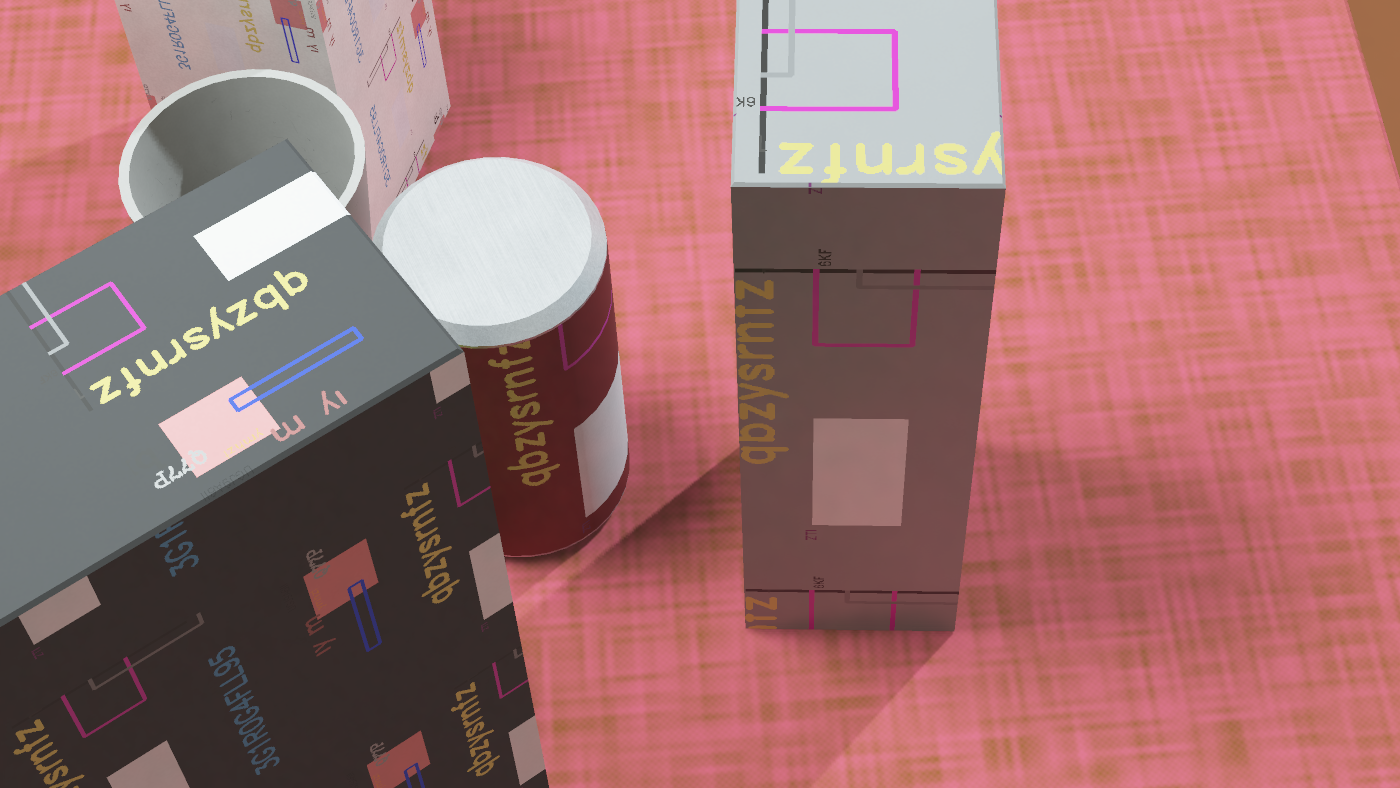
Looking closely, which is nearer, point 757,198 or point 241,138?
point 757,198

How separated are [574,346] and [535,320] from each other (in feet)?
0.065

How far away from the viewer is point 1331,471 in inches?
30.27

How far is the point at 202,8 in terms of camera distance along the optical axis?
73.9 cm

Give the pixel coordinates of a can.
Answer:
[524, 336]

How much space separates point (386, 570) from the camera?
46.0 cm

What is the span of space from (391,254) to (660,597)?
0.480 ft

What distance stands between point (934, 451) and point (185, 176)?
0.815 ft

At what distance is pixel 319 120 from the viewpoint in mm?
732

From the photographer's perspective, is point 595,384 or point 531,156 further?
point 531,156

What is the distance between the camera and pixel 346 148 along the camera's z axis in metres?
0.728

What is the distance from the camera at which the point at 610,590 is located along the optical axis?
0.753 m

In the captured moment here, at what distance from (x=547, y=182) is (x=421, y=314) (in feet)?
0.862

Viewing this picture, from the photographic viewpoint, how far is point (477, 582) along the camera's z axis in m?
0.484

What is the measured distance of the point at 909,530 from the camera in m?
0.692

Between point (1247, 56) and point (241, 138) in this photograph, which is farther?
point (1247, 56)

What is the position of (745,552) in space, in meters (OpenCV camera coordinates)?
(0.013, 0.046, 0.705)

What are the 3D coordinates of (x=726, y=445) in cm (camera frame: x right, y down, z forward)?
(0.8, 1.6, 78.1)
